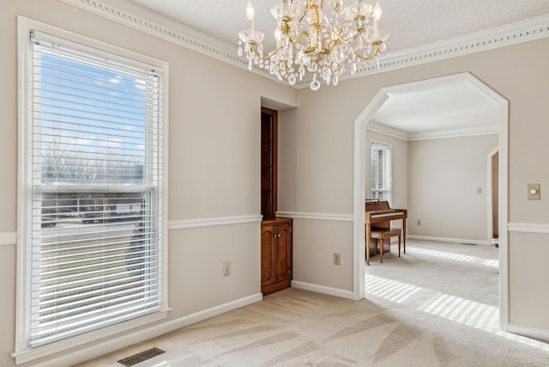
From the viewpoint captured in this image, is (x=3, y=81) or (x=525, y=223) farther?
(x=525, y=223)

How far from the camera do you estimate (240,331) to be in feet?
10.0

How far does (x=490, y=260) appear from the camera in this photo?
6094 millimetres

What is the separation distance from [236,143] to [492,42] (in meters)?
2.47

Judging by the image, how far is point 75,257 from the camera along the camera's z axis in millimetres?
2451

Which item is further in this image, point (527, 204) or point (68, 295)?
point (527, 204)

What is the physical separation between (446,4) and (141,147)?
8.33ft

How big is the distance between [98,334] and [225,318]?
113cm

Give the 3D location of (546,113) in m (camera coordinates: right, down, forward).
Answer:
(2.19, -0.57, 2.93)

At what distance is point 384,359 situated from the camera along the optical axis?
2570 mm

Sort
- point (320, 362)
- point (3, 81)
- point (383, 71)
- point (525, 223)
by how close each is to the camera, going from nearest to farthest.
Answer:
point (3, 81), point (320, 362), point (525, 223), point (383, 71)

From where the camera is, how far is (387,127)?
784cm

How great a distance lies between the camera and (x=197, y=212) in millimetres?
3266

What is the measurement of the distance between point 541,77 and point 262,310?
317 cm

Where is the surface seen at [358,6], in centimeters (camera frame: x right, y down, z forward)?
(41, -86, 177)

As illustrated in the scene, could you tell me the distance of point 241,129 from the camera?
3.74 meters

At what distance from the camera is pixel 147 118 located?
2.89m

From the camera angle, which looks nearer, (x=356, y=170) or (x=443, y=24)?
(x=443, y=24)

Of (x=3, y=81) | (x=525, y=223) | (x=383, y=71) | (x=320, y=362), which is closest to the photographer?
(x=3, y=81)

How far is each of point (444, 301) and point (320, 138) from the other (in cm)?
224

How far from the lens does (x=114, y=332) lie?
2.65 m

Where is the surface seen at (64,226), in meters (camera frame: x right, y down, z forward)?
(-1.39, 0.28, 2.41)

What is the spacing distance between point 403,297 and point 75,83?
3.75 metres
